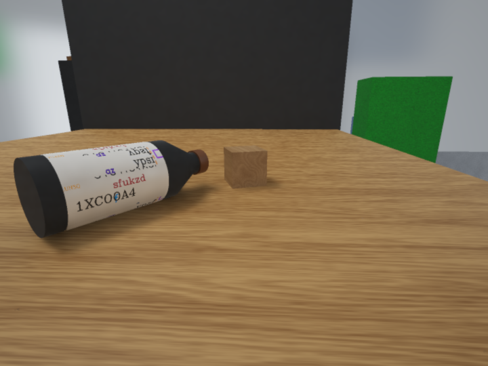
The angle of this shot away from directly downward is 73 deg.
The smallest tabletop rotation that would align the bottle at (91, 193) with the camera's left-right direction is 51 deg.
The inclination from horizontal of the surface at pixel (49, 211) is 84 deg.
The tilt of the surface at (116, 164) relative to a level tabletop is 51 deg.
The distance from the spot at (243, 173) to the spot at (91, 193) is 17 cm.
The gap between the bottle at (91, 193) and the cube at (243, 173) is 3 cm.
